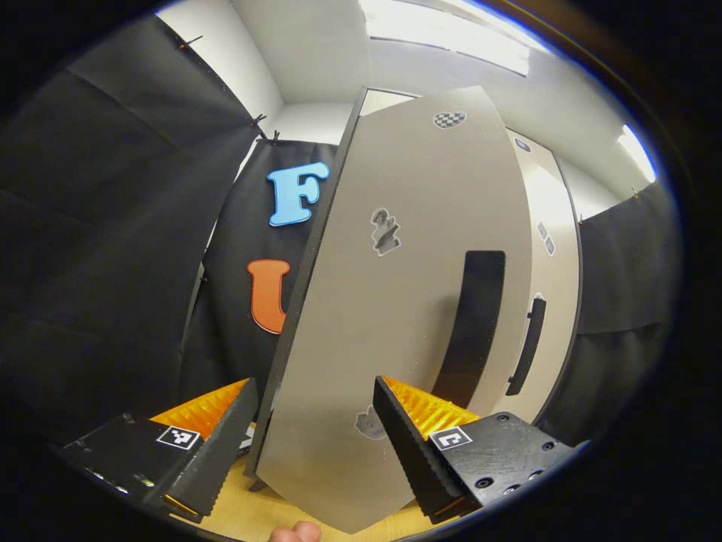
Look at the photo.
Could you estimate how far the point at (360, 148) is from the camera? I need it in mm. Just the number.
319
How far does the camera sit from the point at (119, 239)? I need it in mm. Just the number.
391
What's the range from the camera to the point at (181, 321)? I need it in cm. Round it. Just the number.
66
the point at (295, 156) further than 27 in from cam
Yes
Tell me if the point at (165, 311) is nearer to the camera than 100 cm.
Yes
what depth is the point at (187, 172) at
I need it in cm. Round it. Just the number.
59
